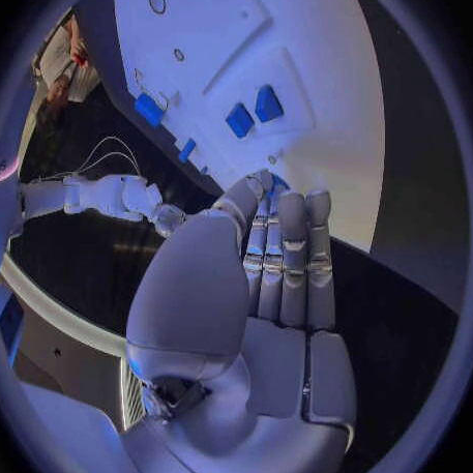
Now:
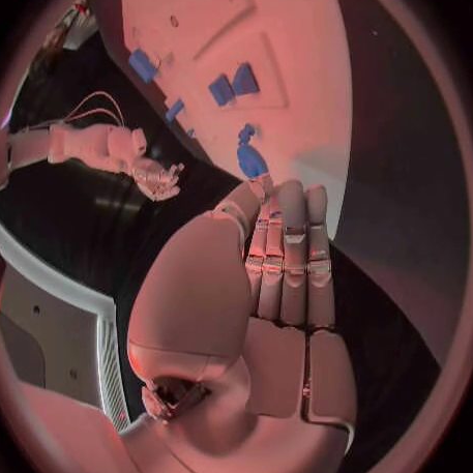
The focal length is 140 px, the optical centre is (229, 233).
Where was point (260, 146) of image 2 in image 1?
[286, 172]
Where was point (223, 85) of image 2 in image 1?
[240, 115]
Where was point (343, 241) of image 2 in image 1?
[379, 251]
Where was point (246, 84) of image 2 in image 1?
[268, 109]
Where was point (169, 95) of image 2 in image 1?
[179, 137]
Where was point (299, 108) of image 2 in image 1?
[329, 125]
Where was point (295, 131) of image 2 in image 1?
[325, 151]
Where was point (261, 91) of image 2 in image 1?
[285, 114]
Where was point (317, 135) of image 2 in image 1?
[349, 150]
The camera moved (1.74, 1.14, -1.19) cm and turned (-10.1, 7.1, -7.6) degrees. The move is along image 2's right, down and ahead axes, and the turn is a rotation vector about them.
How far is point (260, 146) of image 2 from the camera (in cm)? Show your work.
Same point in image 1: (286, 172)
Lens distortion: too large to triangulate
Depth by eye: about 16.2 cm
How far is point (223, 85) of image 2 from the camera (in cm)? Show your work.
Same point in image 1: (240, 115)
Lens distortion: too large to triangulate
Depth by eye: about 10.3 cm
